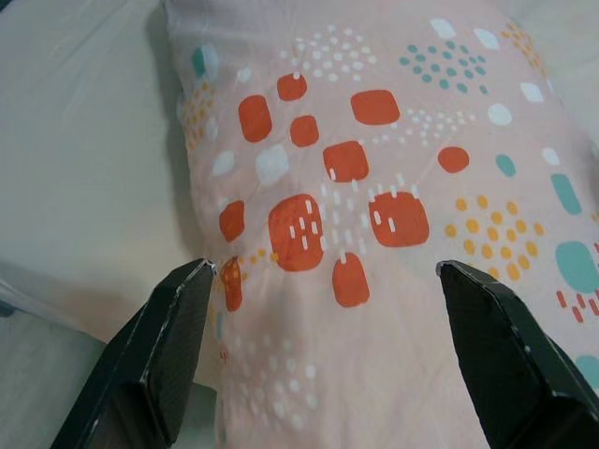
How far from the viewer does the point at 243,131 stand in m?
0.260

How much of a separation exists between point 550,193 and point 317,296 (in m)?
0.161

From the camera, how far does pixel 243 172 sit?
0.823 feet

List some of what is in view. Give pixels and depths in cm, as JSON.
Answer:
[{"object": "patterned cloth", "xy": [373, 188], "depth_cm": 22.7}]

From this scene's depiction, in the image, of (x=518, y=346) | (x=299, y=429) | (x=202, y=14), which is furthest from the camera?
(x=202, y=14)

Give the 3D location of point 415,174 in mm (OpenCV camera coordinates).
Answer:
(67, -29, 231)

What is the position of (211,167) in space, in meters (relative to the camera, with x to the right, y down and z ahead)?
(-0.064, -0.039, 0.267)

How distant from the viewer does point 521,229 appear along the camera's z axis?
0.224 metres

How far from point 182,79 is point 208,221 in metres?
0.137

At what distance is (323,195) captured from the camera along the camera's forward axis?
0.745 feet

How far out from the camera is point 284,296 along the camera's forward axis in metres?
0.214

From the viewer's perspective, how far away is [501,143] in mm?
246

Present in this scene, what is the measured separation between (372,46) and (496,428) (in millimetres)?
248

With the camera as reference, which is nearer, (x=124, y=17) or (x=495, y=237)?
(x=495, y=237)

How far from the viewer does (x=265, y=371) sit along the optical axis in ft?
0.684

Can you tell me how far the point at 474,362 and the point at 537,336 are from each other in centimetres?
2.0

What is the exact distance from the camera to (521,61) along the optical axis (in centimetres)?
28.8
